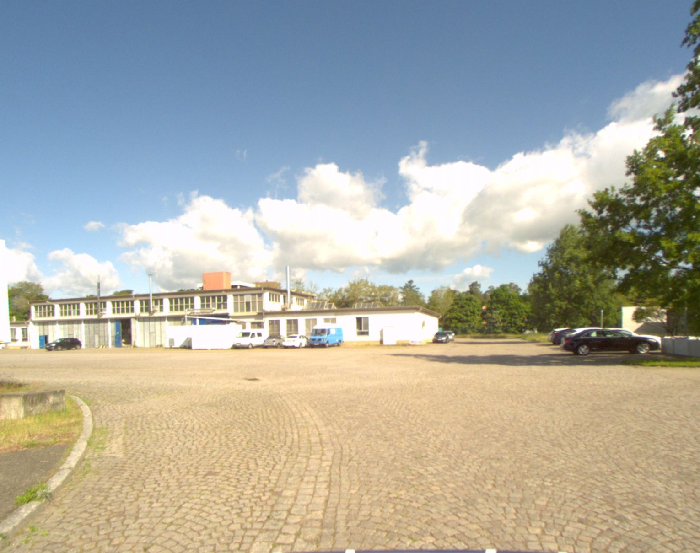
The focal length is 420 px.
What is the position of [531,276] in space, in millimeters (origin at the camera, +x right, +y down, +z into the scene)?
(18737, 321, 43627)

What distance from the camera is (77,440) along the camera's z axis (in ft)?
20.6

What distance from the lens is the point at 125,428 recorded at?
24.7 feet

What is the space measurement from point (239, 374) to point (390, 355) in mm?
13684

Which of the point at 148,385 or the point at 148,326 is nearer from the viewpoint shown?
the point at 148,385

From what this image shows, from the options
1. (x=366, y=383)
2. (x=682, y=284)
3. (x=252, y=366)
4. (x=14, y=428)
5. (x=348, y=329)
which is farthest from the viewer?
(x=348, y=329)

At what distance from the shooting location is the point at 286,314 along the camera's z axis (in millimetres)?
50513

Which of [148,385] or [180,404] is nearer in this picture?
[180,404]

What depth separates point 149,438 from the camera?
6695 millimetres

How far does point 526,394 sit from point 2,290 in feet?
41.9

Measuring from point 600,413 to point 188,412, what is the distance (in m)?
8.41

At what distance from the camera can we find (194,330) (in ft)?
151

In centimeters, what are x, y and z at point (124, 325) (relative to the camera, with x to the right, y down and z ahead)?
(-3399, 764, 6213)

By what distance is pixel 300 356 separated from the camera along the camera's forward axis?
92.7 feet

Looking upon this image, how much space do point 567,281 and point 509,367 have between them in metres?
27.4

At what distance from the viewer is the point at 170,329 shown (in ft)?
165

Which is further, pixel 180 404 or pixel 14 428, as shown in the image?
pixel 180 404

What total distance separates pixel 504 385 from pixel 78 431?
1010cm

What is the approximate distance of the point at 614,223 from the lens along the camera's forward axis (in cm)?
1683

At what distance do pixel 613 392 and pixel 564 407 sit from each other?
266 centimetres

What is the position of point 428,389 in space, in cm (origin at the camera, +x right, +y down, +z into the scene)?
(215, 314, 1106)

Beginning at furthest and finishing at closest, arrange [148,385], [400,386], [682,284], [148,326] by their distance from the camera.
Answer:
[148,326] → [682,284] → [148,385] → [400,386]

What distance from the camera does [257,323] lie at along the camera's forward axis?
2055 inches
